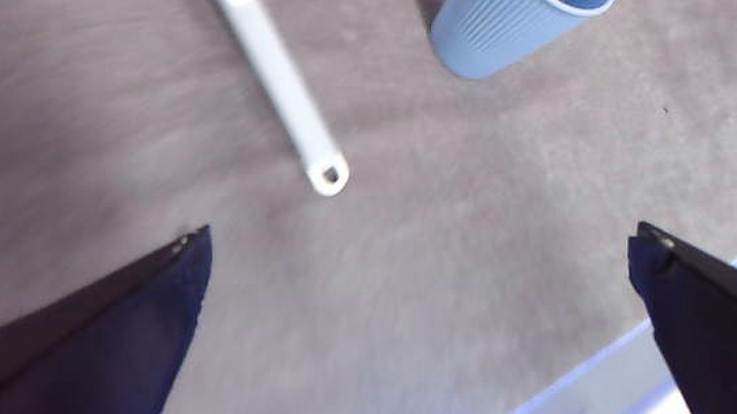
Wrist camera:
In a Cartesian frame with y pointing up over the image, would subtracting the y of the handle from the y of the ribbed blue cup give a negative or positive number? Positive.
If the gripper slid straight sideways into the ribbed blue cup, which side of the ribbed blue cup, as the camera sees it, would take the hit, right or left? Left.
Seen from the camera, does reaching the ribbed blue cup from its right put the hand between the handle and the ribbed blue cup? No.
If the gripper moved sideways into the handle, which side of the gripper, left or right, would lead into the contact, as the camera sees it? Left.
